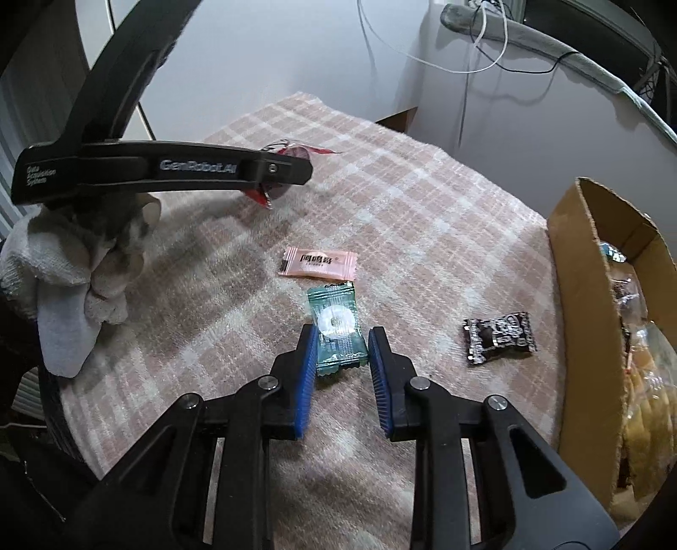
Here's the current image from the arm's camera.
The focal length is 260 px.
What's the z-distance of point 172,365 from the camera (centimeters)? approximately 13 cm
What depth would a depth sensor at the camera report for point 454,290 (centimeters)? approximately 15 cm
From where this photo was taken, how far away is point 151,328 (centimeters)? approximately 14 cm
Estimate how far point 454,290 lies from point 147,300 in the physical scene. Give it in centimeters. approximately 21 cm
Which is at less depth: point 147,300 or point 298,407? point 298,407
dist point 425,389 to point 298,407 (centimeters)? approximately 4 cm
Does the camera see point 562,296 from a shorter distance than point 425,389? no
